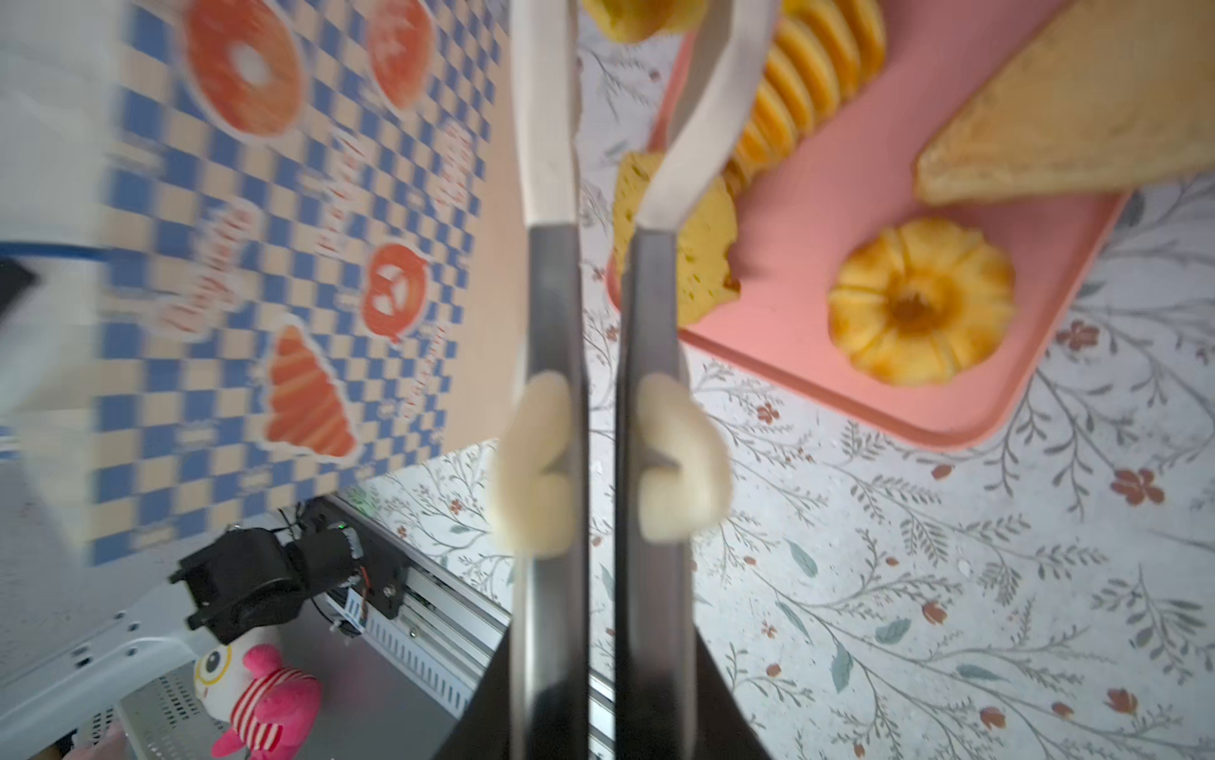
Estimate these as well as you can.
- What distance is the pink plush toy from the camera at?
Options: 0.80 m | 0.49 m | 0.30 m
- 0.49 m
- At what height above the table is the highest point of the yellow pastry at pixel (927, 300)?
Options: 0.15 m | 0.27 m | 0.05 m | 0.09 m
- 0.05 m
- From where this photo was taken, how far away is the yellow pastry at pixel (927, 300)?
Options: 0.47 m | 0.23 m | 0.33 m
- 0.23 m
